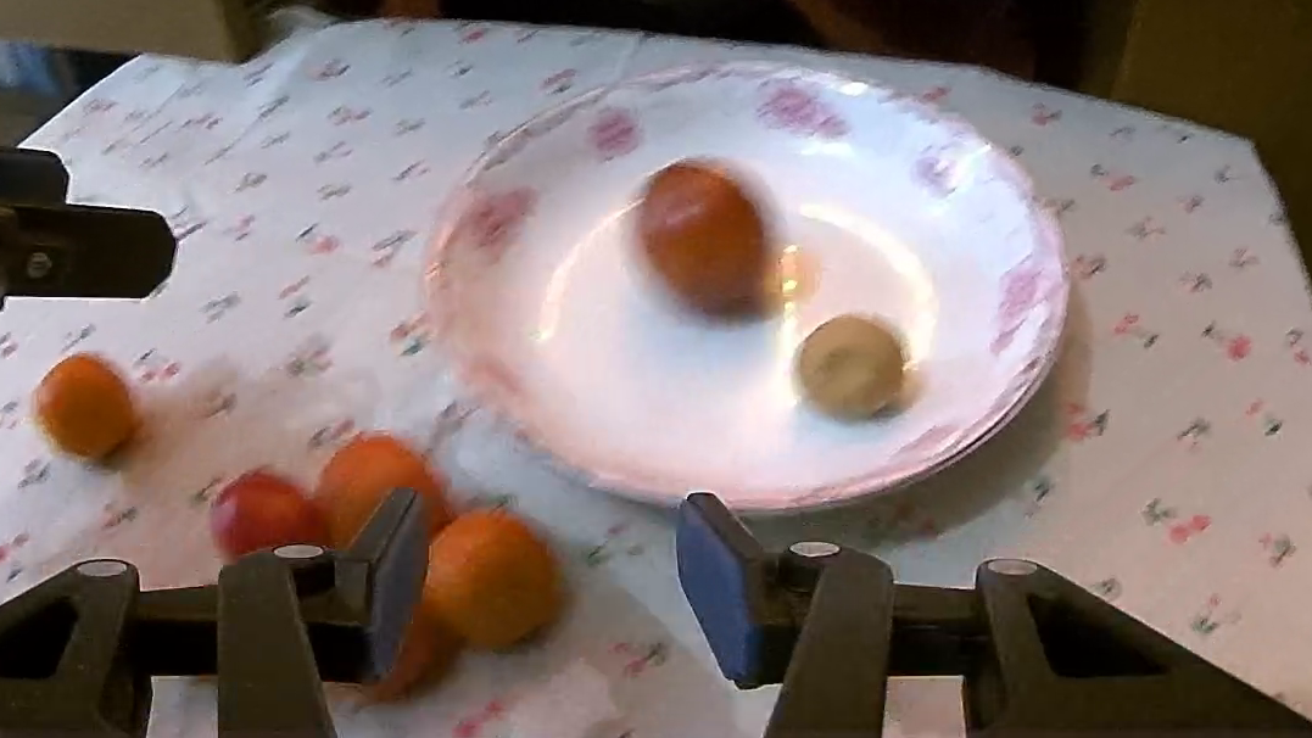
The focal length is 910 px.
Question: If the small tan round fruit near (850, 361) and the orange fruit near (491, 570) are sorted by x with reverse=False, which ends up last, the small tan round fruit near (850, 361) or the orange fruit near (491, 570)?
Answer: the small tan round fruit

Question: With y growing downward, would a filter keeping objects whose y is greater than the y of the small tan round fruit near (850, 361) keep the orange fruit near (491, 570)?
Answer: yes

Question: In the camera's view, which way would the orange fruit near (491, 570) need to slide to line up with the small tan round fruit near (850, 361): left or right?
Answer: right

